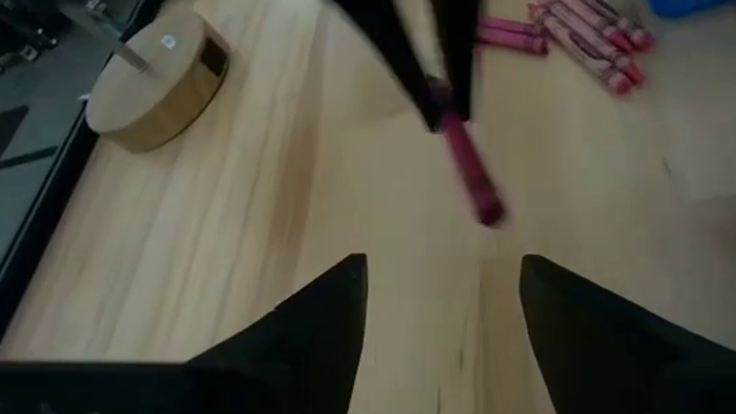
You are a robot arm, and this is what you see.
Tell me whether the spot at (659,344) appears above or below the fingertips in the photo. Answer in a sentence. In the photo, the spot at (659,344) is below the fingertips.
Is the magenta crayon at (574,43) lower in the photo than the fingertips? No.
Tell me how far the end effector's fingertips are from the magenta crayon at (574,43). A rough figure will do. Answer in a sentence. It's 0.19 m.
